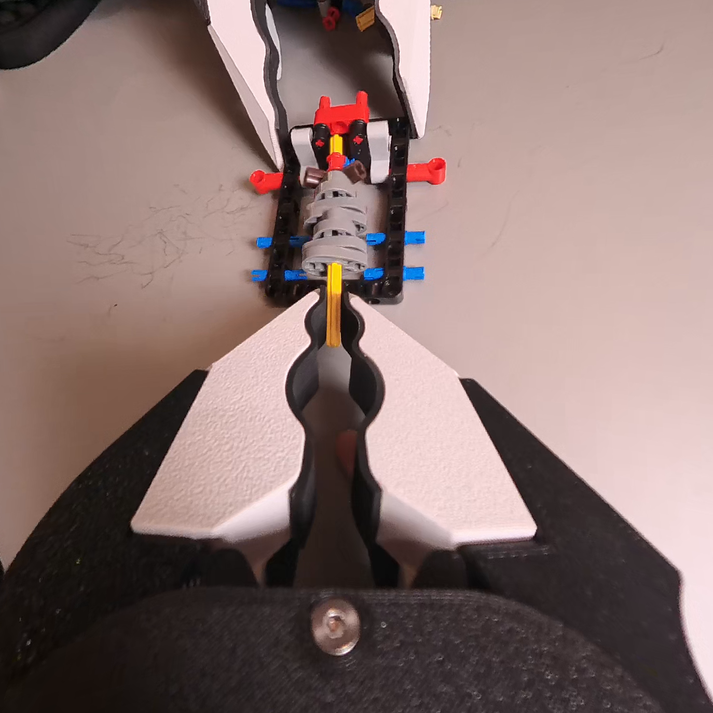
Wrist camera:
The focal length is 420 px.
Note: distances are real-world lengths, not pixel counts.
Going straight from pixel (x=537, y=378) to pixel (x=383, y=575) covers 8.3 centimeters.
Going straight from pixel (x=508, y=62) to pixel (x=78, y=0) covers 30.2 centimeters.
Going straight from pixel (x=387, y=237) to pixel (x=42, y=142) covers 24.2 centimeters.
When pixel (x=383, y=575) and pixel (x=78, y=0) are compared by camera distance, the farther is pixel (x=78, y=0).
The camera is separated from pixel (x=387, y=237) by 16.6 centimeters.
